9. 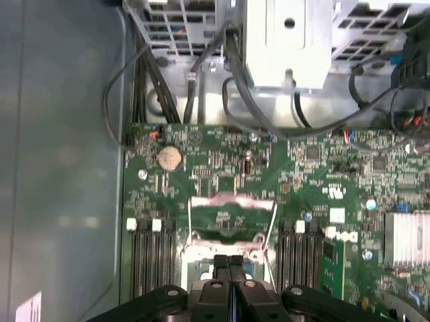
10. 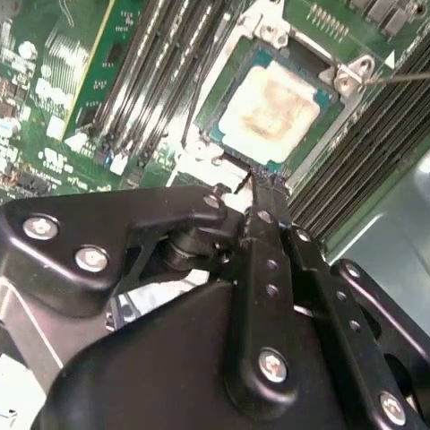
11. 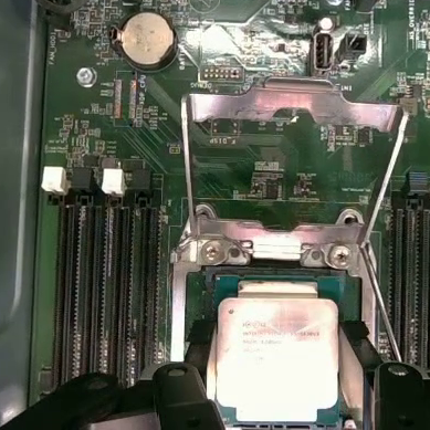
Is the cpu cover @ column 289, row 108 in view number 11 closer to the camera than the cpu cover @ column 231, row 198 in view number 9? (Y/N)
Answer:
Y.
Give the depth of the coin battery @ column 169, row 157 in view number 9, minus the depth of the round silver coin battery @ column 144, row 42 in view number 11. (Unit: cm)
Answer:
6.1 centimetres.
